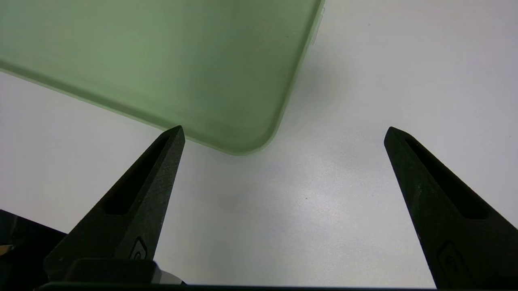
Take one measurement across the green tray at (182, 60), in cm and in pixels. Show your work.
Actual size: about 25.3 cm
Edges: (21, 77), (295, 77)
Size in the image = 295 - 21 = 274 px
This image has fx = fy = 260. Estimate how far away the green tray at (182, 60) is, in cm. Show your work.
Distance from the camera = focal length * actual size / size in the image = 260 * 25.3 / 274 = 24.0 cm
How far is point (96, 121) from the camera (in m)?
0.25
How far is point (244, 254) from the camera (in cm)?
25.7
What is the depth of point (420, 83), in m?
0.22
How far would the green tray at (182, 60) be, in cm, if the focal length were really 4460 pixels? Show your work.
Distance from the camera = focal length * actual size / size in the image = 4460 * 25.3 / 274 = 411.8 cm
